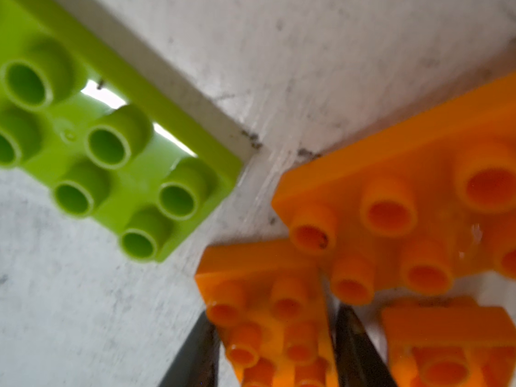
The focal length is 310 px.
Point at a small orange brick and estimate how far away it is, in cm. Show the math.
Position in the image: (270, 333)
Edge pixels: (224, 345), (329, 329)
Span in the image = sqrt((329 - 224)**2 + (345 - 329)**2) = 106 px
Physical span ~ 2.9 cm
Depth = focal length * physical span / span in the image = 310 * 2.9 / 106 = 8.5 cm
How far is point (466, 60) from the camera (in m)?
0.063
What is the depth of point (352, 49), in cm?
6.3
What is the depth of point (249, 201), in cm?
8.1
